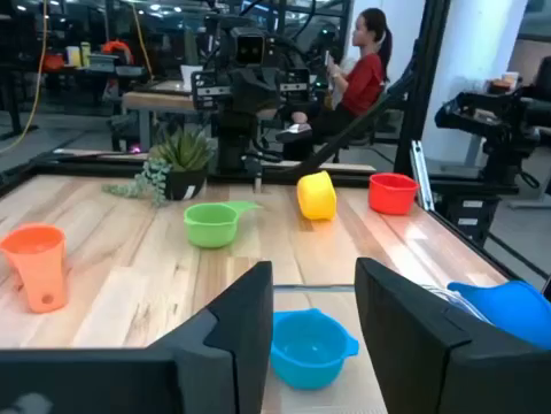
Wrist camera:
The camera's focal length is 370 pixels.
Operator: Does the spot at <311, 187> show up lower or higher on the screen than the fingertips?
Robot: higher
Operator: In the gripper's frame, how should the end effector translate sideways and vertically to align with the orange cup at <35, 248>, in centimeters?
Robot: left: 28.9, down: 12.8
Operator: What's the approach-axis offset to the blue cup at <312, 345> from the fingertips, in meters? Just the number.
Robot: 0.166
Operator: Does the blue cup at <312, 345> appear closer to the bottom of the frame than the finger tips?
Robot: yes
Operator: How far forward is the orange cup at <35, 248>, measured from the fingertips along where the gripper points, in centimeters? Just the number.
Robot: 28.2
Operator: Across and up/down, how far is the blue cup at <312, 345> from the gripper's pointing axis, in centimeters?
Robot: right: 1.8, down: 16.4
